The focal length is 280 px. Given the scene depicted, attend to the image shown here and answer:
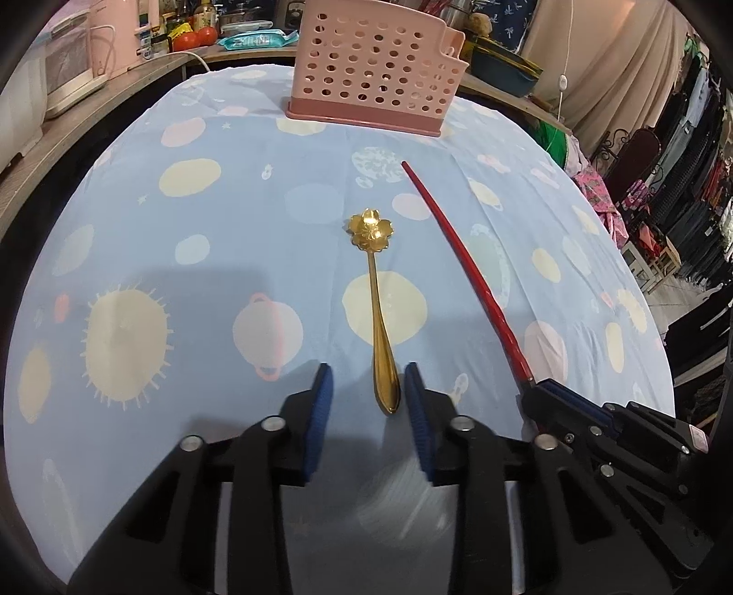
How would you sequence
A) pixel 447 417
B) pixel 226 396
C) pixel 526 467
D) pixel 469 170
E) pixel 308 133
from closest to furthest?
pixel 526 467 < pixel 447 417 < pixel 226 396 < pixel 308 133 < pixel 469 170

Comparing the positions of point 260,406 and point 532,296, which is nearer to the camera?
point 260,406

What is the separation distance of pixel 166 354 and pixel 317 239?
4.25 inches

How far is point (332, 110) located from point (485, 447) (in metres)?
0.307

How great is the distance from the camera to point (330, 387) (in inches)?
4.51

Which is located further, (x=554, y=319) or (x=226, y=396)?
(x=554, y=319)

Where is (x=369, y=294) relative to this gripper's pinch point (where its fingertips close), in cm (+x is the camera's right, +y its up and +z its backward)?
(0.1, 3.6, -2.3)

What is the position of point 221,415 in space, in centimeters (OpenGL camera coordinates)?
(-6.4, -5.2, -10.4)

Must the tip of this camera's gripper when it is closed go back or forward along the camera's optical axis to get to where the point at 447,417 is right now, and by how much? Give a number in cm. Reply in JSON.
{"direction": "back", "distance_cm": 4.6}

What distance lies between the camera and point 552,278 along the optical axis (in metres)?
0.199

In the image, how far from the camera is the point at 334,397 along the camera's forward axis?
0.121 metres

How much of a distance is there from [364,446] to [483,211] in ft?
0.669

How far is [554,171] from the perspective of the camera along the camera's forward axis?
35.5 centimetres

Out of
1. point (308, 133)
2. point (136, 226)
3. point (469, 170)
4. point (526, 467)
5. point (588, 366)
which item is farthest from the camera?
point (469, 170)

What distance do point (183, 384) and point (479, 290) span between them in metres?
0.176

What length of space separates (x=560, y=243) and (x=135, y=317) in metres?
0.345

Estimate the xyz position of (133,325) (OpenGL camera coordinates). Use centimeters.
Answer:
(-12.4, -1.5, -11.1)

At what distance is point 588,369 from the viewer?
159mm

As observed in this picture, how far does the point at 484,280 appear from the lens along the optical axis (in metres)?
0.177

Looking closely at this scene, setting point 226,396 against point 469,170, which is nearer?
point 226,396

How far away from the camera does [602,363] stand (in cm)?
16.6

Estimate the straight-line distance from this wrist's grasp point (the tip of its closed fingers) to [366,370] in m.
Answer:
0.000

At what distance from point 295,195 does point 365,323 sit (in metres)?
0.104

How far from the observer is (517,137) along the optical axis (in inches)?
15.73

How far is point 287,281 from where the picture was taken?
0.481 feet

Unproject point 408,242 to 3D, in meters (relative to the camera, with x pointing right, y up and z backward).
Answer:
(0.027, 0.036, -0.181)

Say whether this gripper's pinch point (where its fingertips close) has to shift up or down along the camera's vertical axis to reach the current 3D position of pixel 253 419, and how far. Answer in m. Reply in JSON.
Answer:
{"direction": "down", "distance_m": 0.018}
